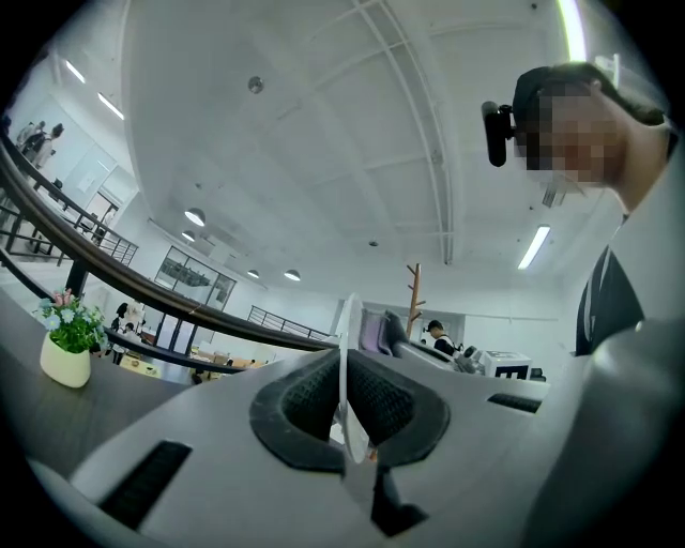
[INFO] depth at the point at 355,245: 15.4ft.
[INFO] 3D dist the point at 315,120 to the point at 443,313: 15.1ft.
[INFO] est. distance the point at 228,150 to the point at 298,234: 9.9ft.
